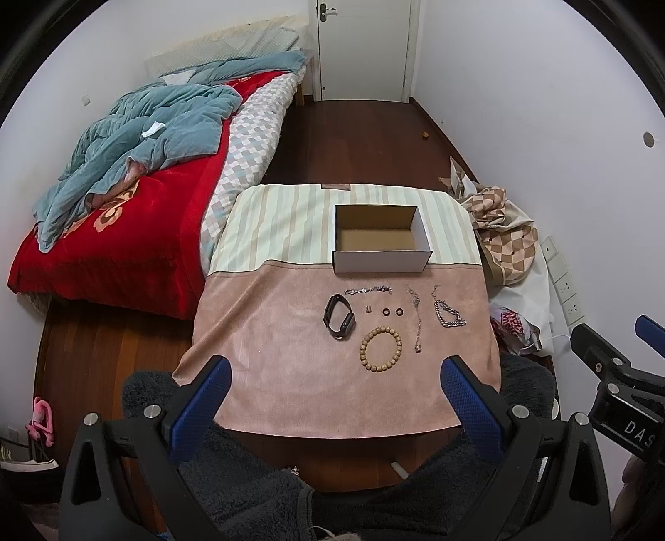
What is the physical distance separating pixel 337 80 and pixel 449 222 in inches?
83.56

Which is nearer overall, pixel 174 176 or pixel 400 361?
pixel 400 361

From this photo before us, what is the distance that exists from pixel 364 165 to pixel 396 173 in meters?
0.20

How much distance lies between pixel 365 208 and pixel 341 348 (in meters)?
0.28

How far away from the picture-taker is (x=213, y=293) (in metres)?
0.46

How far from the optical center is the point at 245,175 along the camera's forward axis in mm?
654

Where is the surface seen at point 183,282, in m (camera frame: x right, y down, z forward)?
(-0.377, 0.002, 0.557)

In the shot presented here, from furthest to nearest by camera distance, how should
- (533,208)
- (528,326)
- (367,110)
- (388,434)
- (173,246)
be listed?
(367,110)
(533,208)
(528,326)
(173,246)
(388,434)

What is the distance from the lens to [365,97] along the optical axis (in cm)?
196.2

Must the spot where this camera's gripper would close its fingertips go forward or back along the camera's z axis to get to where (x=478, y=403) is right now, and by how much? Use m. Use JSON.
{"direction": "back", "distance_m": 0.055}

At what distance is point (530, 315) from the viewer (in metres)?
0.67

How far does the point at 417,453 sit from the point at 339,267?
67.1 centimetres

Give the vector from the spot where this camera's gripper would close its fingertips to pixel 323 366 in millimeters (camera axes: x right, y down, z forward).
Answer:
(-17, 103, 268)

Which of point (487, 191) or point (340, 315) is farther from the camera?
point (487, 191)

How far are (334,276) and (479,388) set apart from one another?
0.41 meters

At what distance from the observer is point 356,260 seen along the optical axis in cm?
45.1

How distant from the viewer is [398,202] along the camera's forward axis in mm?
584

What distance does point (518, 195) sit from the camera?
34.75 inches

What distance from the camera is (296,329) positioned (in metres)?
0.43

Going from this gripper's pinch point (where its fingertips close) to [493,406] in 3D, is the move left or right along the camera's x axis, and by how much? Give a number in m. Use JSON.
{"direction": "right", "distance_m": 0.057}

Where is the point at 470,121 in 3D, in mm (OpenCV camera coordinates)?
(810, -957, 1136)

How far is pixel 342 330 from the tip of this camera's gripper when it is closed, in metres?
0.28

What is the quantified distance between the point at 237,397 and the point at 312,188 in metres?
0.50

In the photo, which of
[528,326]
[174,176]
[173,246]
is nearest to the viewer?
[173,246]

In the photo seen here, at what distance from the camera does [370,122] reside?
5.593 feet

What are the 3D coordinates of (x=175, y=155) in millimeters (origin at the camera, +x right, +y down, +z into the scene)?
(-509, -406, 624)

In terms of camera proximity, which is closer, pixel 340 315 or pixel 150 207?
pixel 340 315
